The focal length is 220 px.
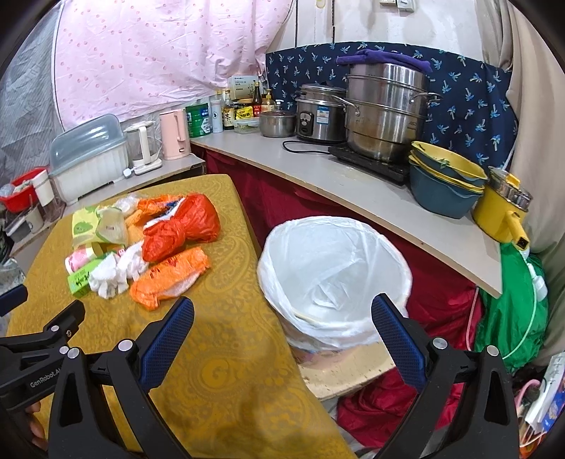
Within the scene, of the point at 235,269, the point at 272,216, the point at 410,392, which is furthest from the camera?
the point at 272,216

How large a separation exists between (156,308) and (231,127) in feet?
3.72

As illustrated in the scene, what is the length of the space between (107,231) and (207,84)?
1117 millimetres

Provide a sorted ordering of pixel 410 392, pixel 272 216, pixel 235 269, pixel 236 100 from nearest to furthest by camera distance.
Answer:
pixel 235 269
pixel 410 392
pixel 272 216
pixel 236 100

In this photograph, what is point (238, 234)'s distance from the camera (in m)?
0.42

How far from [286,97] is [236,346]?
1392mm

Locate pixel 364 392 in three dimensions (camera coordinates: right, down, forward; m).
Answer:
(0.300, 0.585, 0.627)

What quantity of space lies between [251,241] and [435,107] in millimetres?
906

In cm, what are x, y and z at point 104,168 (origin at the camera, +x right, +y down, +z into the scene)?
(-75.2, -28.8, 65.1)

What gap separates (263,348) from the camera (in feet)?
0.80

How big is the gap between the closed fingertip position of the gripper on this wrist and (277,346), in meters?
0.15

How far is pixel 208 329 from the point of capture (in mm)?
259

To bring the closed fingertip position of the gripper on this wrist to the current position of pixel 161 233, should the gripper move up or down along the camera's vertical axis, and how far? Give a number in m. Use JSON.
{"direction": "up", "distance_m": 0.043}

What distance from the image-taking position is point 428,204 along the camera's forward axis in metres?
0.46

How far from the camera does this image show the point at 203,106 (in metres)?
0.95

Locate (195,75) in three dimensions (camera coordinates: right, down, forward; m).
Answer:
(-0.488, -0.883, 0.881)

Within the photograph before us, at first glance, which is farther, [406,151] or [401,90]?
[406,151]

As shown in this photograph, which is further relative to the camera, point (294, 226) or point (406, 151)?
point (406, 151)

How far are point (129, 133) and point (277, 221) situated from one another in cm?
79.1

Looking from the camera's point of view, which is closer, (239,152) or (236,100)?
(239,152)

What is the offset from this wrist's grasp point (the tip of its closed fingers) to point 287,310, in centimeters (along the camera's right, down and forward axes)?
(0.3, 5.6, 13.9)

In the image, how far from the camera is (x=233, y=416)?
17.2 centimetres

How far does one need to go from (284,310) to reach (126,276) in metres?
0.27

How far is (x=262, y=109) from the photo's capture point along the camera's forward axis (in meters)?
1.13

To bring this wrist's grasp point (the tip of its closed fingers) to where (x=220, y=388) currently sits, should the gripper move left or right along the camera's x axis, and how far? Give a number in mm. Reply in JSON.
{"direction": "left", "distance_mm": 73}

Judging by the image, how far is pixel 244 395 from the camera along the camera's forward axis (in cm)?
19.3

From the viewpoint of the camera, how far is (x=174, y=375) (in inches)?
7.94
